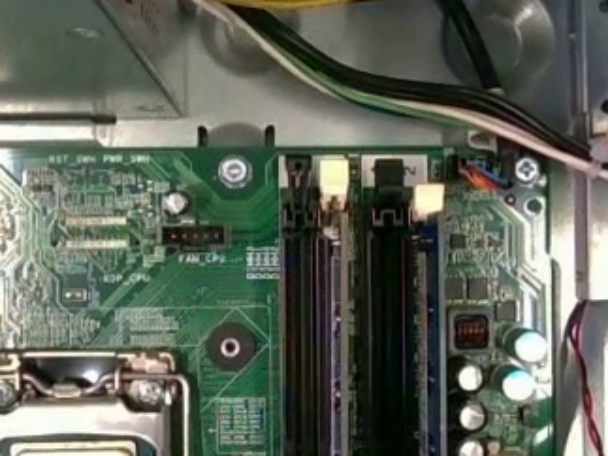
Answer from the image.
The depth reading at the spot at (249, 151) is 18.6 cm.
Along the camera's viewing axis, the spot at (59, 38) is 12.2 cm out.
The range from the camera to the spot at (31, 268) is 18.3 cm.
